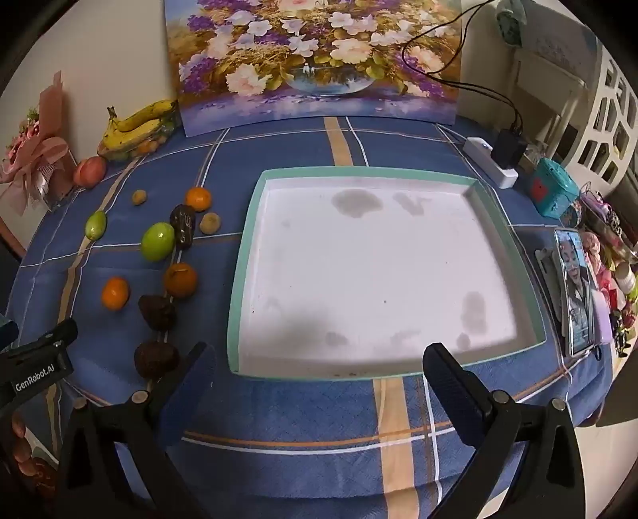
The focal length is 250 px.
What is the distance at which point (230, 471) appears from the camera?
140 mm

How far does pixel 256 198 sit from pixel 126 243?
207mm

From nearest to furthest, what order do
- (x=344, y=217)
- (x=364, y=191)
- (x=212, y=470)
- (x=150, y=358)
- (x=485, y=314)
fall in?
(x=212, y=470) → (x=150, y=358) → (x=485, y=314) → (x=344, y=217) → (x=364, y=191)

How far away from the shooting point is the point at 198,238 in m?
0.262

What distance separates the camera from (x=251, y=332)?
205 mm

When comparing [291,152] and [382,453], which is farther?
[291,152]

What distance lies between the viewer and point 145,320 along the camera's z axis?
0.194 meters

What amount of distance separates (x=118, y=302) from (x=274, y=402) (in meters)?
0.200

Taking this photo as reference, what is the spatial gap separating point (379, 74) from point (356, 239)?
0.369m

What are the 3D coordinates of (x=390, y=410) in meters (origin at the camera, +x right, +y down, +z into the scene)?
(0.059, 0.109, 0.169)

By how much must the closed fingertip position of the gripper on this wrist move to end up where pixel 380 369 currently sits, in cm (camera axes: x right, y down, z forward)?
(5.0, 4.2, 5.7)

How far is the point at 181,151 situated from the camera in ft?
1.229

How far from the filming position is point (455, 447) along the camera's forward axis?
143 mm

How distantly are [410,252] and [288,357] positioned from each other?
0.520ft

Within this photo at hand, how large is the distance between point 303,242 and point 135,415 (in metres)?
0.219

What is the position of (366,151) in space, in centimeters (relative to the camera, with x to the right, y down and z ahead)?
(7.3, -18.6, 33.3)

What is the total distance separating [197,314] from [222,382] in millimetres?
71

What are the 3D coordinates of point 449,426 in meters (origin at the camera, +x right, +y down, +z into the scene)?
(0.111, 0.128, 0.155)

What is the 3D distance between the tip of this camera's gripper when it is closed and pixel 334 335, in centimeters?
7.6

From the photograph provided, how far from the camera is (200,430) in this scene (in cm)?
15.7

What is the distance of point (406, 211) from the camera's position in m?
0.273

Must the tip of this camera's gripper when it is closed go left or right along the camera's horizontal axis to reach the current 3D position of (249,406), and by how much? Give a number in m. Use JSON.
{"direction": "left", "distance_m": 0.057}

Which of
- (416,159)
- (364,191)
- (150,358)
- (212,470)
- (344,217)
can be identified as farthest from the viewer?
(416,159)

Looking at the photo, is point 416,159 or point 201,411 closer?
point 201,411

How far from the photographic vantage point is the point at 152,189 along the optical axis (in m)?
0.320

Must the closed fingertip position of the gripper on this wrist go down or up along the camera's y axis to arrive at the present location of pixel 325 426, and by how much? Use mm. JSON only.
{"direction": "down", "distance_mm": 81}

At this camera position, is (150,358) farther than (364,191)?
No
